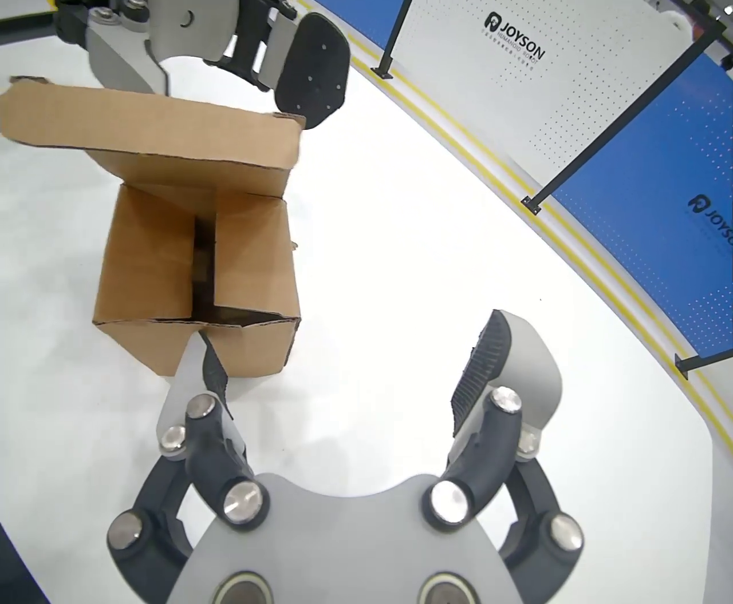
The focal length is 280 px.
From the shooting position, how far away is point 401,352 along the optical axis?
0.249 metres

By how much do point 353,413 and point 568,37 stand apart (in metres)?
2.155

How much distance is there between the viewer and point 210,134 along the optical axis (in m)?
0.091

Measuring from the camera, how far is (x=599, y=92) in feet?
4.288

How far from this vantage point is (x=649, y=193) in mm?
1386

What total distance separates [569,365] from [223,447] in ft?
1.252

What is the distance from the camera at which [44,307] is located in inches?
6.80

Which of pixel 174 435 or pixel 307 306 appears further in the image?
pixel 307 306

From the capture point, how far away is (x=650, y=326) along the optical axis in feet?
5.725

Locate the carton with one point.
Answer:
(194, 252)

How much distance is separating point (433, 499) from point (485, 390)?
0.038m

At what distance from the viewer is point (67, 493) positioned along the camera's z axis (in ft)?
0.457

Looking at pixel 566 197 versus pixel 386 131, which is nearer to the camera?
pixel 386 131

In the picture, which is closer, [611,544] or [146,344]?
[146,344]

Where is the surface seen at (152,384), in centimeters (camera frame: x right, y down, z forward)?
(-12.7, 4.9, 17.6)

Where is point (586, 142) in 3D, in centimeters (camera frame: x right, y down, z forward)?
(135.0, -95.7, 147.8)

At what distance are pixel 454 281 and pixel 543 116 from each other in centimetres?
198.6

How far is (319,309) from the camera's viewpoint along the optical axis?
0.239 meters
